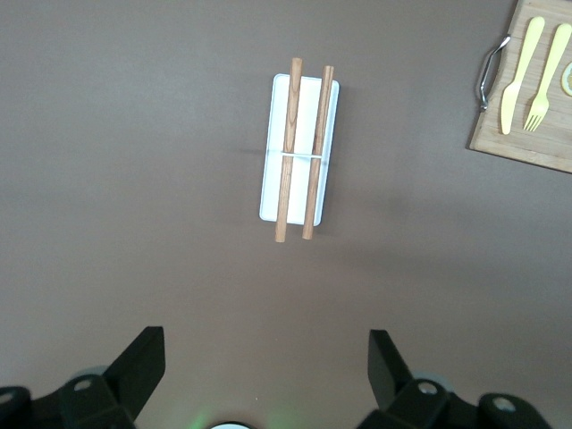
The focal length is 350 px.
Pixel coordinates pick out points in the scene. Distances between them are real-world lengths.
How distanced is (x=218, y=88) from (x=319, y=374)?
55.4 centimetres

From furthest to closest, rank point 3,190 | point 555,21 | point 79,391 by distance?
point 3,190, point 555,21, point 79,391

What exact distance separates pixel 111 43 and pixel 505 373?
92.1cm

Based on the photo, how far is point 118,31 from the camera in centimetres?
54.5

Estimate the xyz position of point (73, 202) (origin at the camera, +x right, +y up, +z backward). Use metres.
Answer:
(-0.377, 0.028, -0.603)

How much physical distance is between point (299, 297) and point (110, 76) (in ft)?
1.621

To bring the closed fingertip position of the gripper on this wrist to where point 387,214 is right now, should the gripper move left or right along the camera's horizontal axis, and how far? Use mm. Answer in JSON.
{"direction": "right", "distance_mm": 182}

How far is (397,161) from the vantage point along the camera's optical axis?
1.921 ft

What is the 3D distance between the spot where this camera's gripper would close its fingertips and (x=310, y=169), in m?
0.360

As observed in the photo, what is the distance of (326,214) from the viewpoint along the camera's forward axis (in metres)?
0.605

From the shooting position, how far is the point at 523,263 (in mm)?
620

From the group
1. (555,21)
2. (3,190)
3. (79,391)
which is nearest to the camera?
(79,391)

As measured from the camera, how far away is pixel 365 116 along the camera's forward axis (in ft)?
1.871

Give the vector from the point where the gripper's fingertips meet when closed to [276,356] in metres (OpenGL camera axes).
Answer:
(-0.013, -0.202, -0.499)

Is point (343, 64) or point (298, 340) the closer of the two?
point (343, 64)

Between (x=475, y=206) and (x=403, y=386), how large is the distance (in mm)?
572

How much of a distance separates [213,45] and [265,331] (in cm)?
50.5

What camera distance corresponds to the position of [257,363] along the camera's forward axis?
0.666 meters

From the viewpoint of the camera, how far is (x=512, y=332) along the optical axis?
0.648 m

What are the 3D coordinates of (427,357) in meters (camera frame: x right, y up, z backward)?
(0.266, -0.266, -0.661)

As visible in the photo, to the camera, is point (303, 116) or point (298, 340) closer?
point (303, 116)

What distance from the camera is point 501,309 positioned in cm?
63.9

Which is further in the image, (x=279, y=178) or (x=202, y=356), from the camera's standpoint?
(x=202, y=356)

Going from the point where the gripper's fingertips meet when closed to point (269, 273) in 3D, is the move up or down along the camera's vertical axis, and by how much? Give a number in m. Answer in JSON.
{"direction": "down", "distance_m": 0.037}

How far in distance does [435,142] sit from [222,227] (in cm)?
39.2

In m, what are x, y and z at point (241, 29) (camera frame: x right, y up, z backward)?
(-0.074, 0.299, -0.544)

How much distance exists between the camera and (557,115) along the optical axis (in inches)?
21.80
